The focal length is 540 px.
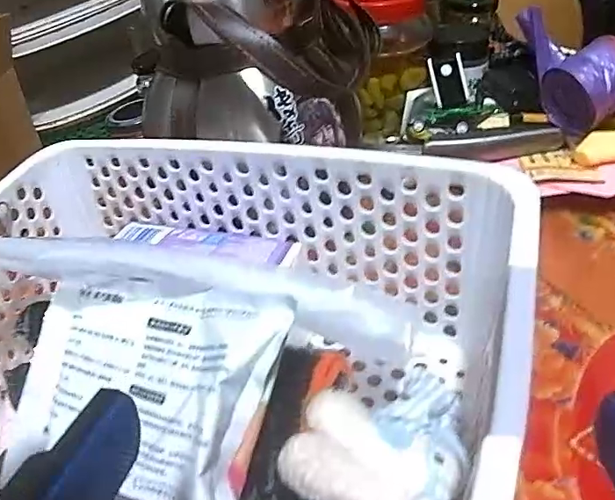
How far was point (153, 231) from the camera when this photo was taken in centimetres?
31.1

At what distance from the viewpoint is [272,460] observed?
0.170 m

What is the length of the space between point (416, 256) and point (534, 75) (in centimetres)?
28.8

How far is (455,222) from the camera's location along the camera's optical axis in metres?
0.257

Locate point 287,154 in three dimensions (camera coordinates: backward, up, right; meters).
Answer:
(-0.273, 0.049, -0.010)

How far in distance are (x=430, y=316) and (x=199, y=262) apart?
0.448 ft

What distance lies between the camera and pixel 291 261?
0.283 metres

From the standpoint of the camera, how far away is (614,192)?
36.5cm

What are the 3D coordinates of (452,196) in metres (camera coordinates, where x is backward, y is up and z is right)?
(-0.249, 0.025, 0.068)

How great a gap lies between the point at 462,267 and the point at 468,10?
380 mm

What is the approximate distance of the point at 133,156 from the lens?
12.34 inches

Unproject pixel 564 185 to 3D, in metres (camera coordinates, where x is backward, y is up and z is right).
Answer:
(-0.380, 0.049, 0.197)

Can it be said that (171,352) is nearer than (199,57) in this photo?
Yes

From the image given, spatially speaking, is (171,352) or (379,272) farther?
(379,272)

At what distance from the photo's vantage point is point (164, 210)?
331 mm

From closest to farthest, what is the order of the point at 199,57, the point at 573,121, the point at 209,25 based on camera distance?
1. the point at 209,25
2. the point at 199,57
3. the point at 573,121

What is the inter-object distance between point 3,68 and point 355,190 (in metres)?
0.375

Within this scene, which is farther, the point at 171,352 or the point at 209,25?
the point at 209,25

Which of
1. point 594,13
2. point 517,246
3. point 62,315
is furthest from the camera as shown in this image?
point 594,13

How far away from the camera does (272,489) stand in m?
0.165

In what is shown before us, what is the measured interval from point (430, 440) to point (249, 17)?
0.248 metres

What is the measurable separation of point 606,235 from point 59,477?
394 millimetres

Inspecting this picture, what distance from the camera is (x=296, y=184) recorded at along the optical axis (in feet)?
0.930
